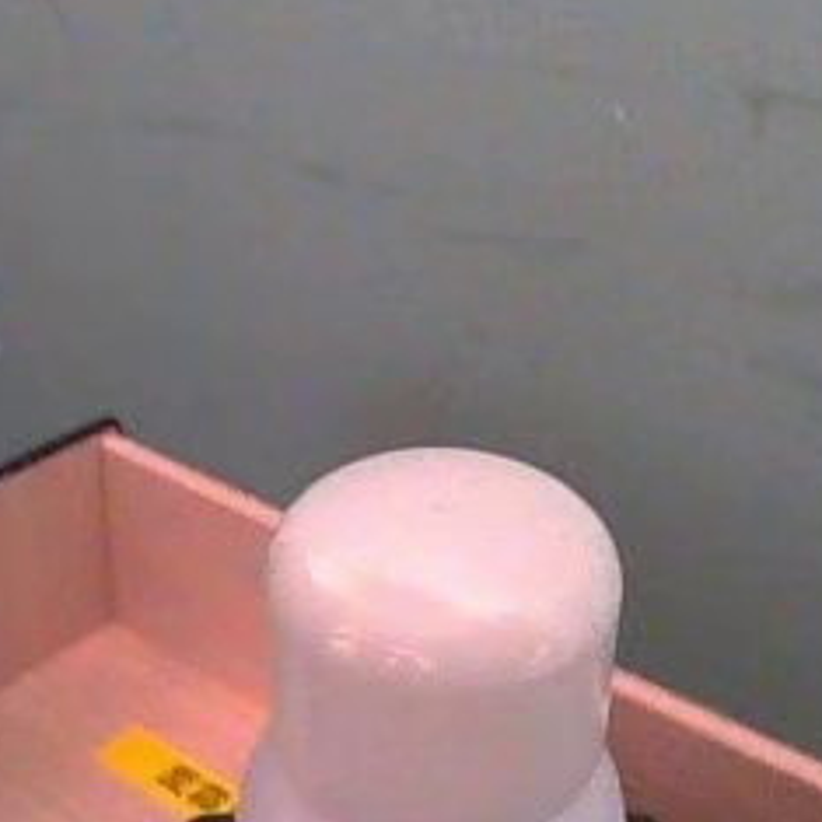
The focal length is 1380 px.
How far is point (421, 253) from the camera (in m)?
0.36
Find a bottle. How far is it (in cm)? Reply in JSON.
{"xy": [431, 802], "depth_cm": 12.6}
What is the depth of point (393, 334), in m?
0.38
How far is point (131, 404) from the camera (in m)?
0.47
